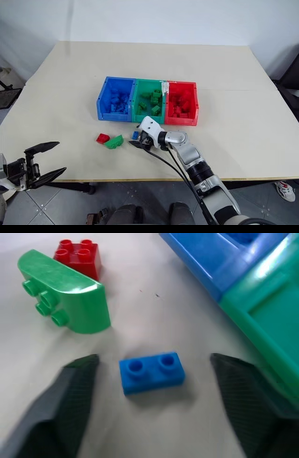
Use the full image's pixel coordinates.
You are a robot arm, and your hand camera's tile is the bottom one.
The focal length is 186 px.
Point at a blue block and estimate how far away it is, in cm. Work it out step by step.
Position in the image: (151, 372)
Opposite edges: (121, 378), (181, 366)
Apparent span = √((181 − 121)² + (378 − 366)²) = 61 px
Physical span ≈ 3.1 cm
Depth = focal length × physical span ÷ apparent span = 186 × 3.1 ÷ 61 = 9.5 cm
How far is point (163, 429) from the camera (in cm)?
8.5
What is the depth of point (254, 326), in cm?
7.9
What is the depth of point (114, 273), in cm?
15.5
